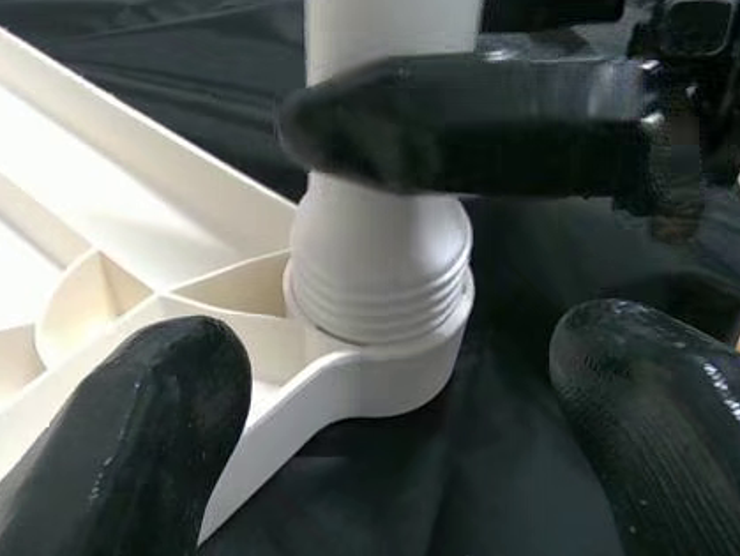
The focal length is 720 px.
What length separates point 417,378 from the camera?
0.635ft

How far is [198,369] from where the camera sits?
3.27 inches

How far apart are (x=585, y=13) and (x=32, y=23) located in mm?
277

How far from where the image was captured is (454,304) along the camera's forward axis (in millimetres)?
186

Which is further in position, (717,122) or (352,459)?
(352,459)

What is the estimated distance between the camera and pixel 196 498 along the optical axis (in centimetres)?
7.4

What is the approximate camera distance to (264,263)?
0.21 meters

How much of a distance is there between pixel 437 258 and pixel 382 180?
39 mm

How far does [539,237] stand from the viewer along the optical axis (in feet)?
0.82

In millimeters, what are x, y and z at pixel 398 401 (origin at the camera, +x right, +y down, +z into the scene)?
(9, 35, 198)

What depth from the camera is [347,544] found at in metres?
0.17

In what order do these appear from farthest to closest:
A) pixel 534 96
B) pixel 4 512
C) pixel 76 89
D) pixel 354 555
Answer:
pixel 76 89
pixel 354 555
pixel 534 96
pixel 4 512

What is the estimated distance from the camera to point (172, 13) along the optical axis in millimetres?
354

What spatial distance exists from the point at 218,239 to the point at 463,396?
0.10 meters

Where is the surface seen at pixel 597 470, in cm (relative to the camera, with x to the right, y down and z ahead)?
(2.9, 2.4, 9.0)

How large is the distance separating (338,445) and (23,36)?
0.882 ft

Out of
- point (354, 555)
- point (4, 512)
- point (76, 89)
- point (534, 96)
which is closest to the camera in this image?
point (4, 512)

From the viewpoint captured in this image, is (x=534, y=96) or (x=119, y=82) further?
(x=119, y=82)

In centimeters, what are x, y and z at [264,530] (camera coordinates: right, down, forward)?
(-2.6, 6.4, 17.8)

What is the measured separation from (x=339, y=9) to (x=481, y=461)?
12.3 cm

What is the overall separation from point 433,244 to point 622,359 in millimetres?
91

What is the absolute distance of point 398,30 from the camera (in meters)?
0.13
